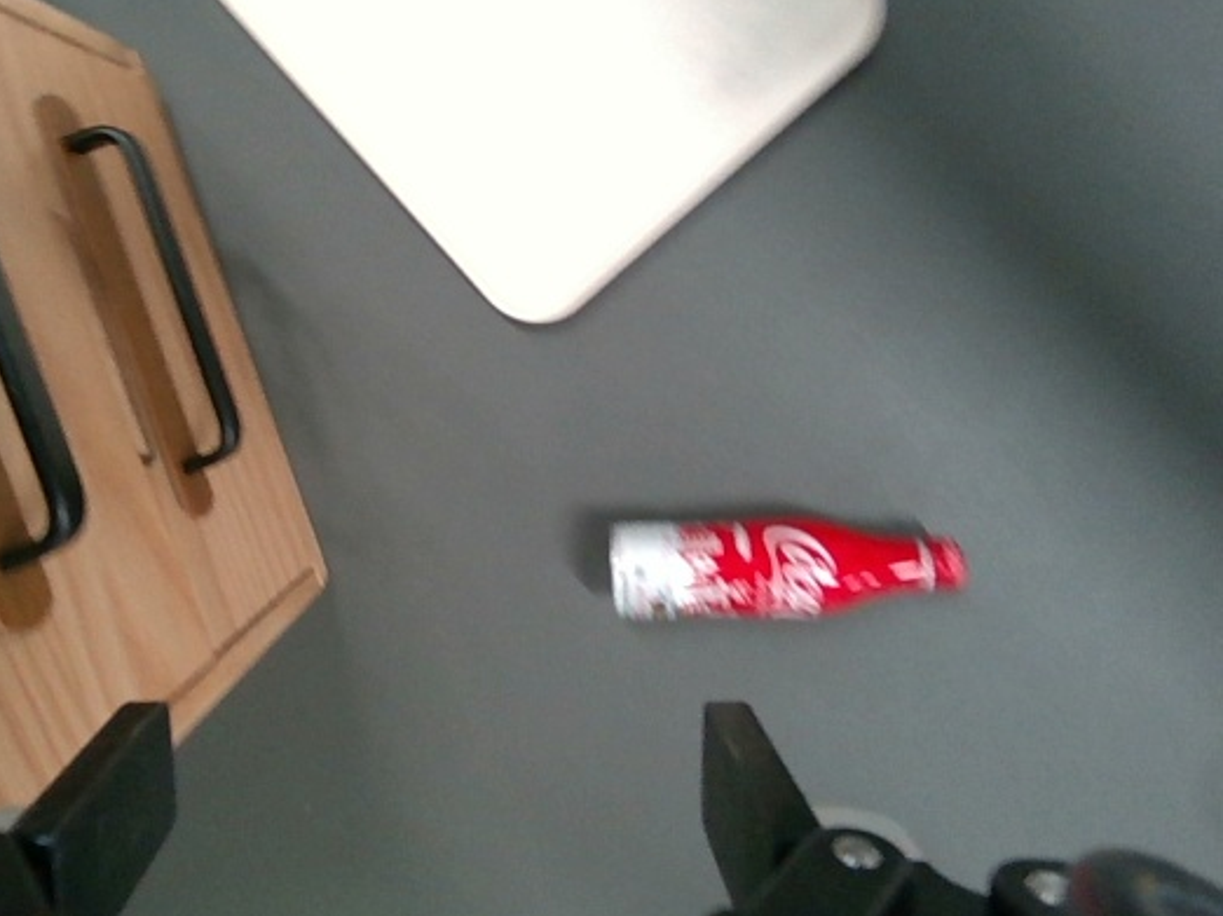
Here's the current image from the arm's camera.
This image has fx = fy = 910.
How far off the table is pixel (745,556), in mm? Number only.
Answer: 33
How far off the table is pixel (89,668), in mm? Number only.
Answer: 243
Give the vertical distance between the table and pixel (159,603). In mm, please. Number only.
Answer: 186
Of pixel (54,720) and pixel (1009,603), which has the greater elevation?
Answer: pixel (54,720)
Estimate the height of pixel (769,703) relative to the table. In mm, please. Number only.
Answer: 0
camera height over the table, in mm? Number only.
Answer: 529
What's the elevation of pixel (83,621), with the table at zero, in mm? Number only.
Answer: 238
